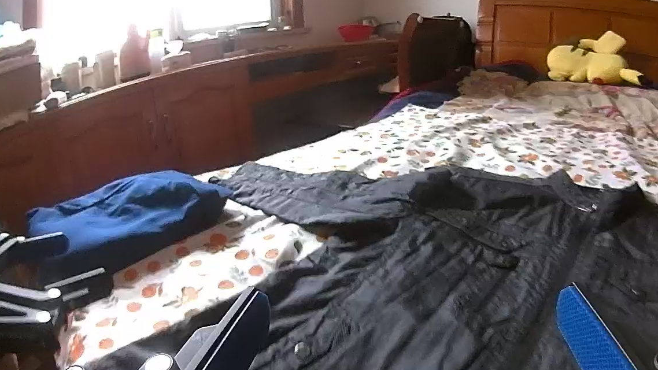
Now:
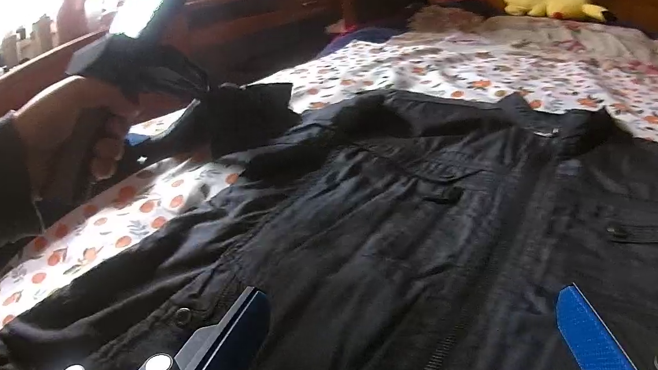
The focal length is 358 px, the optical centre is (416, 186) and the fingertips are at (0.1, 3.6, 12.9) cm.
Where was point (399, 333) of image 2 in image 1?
[479, 365]
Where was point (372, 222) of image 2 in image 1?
[450, 282]
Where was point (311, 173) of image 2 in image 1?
[394, 237]
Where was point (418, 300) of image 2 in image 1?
[490, 342]
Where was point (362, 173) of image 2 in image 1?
[437, 239]
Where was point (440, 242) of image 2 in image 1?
[504, 300]
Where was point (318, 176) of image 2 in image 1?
[401, 240]
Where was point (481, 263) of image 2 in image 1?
[534, 317]
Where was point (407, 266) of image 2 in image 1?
[481, 318]
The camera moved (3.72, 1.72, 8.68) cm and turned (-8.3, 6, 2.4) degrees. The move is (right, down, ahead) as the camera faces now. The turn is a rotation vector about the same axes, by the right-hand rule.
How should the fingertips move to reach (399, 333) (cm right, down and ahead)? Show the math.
In image 1: (479, 365)
Lens distortion: too large to triangulate
Depth ≈ 19.6 cm
Right of the camera ≈ -1.0 cm
Down from the camera ≈ 8.5 cm
From the fingertips = (right, down, depth) - fingertips = (-1.0, 8.5, 19.6) - (0.1, 3.6, 12.9) = (-1.1, 4.9, 6.7) cm
Between the fingers? no
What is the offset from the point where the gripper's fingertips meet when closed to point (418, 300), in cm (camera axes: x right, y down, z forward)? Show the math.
In image 1: (490, 342)
Lens distortion: too large to triangulate
Depth ≈ 22.1 cm
Right of the camera ≈ 0.1 cm
Down from the camera ≈ 7.3 cm
From the fingertips = (right, down, depth) - fingertips = (0.1, 7.3, 22.1) - (0.1, 3.6, 12.9) = (0.0, 3.7, 9.2) cm
Between the fingers? no
